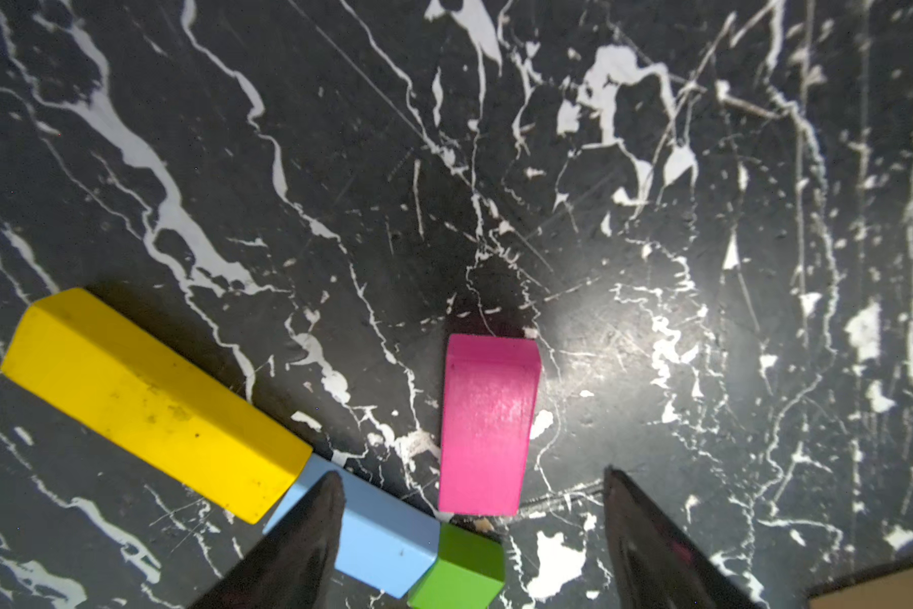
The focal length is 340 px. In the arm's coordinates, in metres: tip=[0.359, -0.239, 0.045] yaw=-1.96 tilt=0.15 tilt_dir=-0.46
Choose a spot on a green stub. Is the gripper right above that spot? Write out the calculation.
Green stub: at (462, 569)
Spot straight below the gripper: (476, 454)
Offset right in the image ≈ -0.005 m
Offset up in the image ≈ -0.057 m
Image right, in the arm's axes = (cos(yaw), sin(yaw)) = (cos(-1.96), sin(-1.96)) = (-0.379, -0.925)
Image up, in the arm's axes = (-sin(yaw), cos(yaw)) = (0.925, -0.379)
Move = offset right × image right + offset up × image up = -0.005 × (-0.379, -0.925) + (-0.057) × (0.925, -0.379) = (-0.051, 0.026) m
Goal = tip + move = (0.359, -0.239) + (-0.051, 0.026) = (0.308, -0.213) m
Length of the move = √((-0.051)² + 0.026²) = 0.057 m
Lined up (within 0.02 m)? 0.057 ≥ 0.02, so no
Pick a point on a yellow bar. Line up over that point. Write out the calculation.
Yellow bar: at (153, 402)
Spot straight below the gripper: (476, 454)
Offset right in the image ≈ -0.102 m
Offset up in the image ≈ 0.016 m
Image right, in the arm's axes = (cos(yaw), sin(yaw)) = (cos(-1.96), sin(-1.96)) = (-0.379, -0.925)
Image up, in the arm's axes = (-sin(yaw), cos(yaw)) = (0.925, -0.379)
Move = offset right × image right + offset up × image up = -0.102 × (-0.379, -0.925) + 0.016 × (0.925, -0.379) = (0.053, 0.088) m
Goal = tip + move = (0.359, -0.239) + (0.053, 0.088) = (0.412, -0.151) m
Length of the move = √(0.053² + 0.088²) = 0.103 m
Lined up already (within 0.02 m)? 0.103 ≥ 0.02, so no
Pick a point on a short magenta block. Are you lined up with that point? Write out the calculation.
Short magenta block: at (488, 422)
Spot straight below the gripper: (476, 454)
Offset right in the image ≈ 0.004 m
Offset up in the image ≈ 0.012 m
Image right, in the arm's axes = (cos(yaw), sin(yaw)) = (cos(-1.96), sin(-1.96)) = (-0.379, -0.925)
Image up, in the arm's axes = (-sin(yaw), cos(yaw)) = (0.925, -0.379)
Move = offset right × image right + offset up × image up = 0.004 × (-0.379, -0.925) + 0.012 × (0.925, -0.379) = (0.010, -0.008) m
Goal = tip + move = (0.359, -0.239) + (0.010, -0.008) = (0.369, -0.247) m
Length of the move = √(0.010² + (-0.008)²) = 0.013 m
Lined up (within 0.02 m)? 0.013 < 0.02, so yes
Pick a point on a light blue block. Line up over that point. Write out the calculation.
Light blue block: at (384, 544)
Spot straight below the gripper: (476, 454)
Offset right in the image ≈ -0.034 m
Offset up in the image ≈ -0.043 m
Image right, in the arm's axes = (cos(yaw), sin(yaw)) = (cos(-1.96), sin(-1.96)) = (-0.379, -0.925)
Image up, in the arm's axes = (-sin(yaw), cos(yaw)) = (0.925, -0.379)
Move = offset right × image right + offset up × image up = -0.034 × (-0.379, -0.925) + (-0.043) × (0.925, -0.379) = (-0.027, 0.048) m
Goal = tip + move = (0.359, -0.239) + (-0.027, 0.048) = (0.332, -0.191) m
Length of the move = √((-0.027)² + 0.048²) = 0.055 m
Lined up already (within 0.02 m)? 0.055 ≥ 0.02, so no
